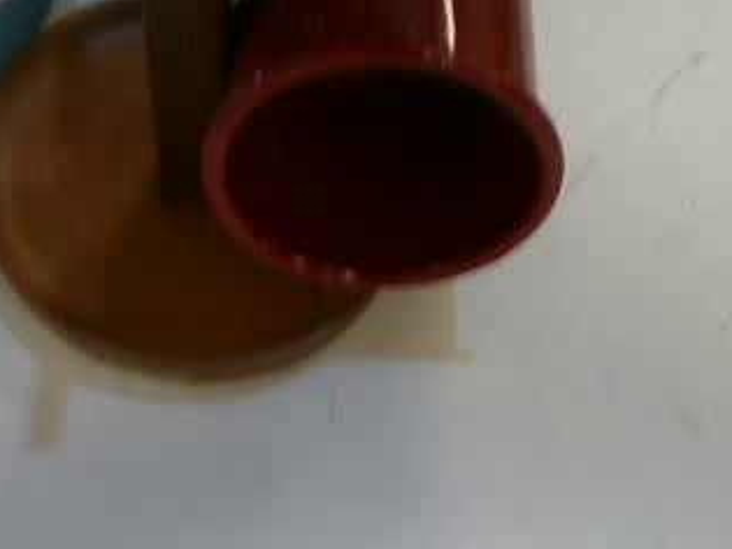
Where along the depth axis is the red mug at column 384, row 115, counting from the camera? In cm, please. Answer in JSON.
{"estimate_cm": 45.1}
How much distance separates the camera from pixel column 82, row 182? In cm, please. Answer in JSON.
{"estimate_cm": 46.5}
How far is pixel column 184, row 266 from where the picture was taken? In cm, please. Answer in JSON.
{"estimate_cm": 45.4}
